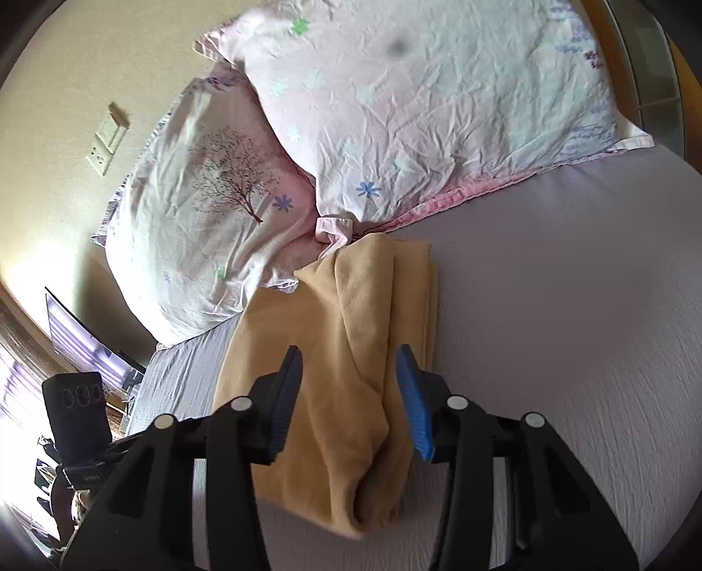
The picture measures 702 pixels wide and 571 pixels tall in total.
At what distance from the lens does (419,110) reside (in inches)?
7.74

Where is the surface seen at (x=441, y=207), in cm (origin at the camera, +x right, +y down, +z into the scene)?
(10.3, -9.0, 29.1)

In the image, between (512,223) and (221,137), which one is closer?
(512,223)

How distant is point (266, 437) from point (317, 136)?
260 millimetres

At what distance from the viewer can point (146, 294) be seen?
400 millimetres

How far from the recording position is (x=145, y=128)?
34.3 centimetres

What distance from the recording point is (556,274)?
16.1 cm

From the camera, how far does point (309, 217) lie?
35.0 centimetres

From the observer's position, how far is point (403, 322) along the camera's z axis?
18.7 cm

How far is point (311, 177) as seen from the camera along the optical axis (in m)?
0.330

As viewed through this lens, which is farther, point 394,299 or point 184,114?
point 184,114

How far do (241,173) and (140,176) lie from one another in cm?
18.9

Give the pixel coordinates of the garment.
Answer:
(351, 352)

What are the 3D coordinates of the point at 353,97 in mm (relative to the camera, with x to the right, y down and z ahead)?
(3, -169, 203)

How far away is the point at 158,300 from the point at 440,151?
1.595ft

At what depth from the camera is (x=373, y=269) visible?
8.11 inches

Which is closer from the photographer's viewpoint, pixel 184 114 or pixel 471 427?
pixel 471 427

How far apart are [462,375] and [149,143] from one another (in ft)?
1.618
